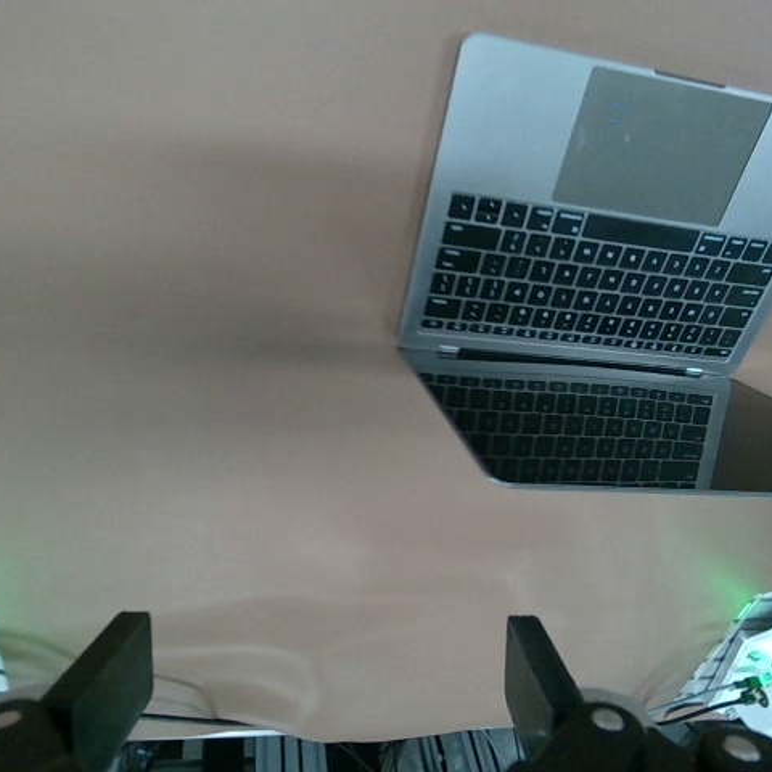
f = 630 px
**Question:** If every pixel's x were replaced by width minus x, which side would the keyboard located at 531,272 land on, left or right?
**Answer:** left

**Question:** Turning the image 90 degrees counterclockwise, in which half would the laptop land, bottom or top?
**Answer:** top

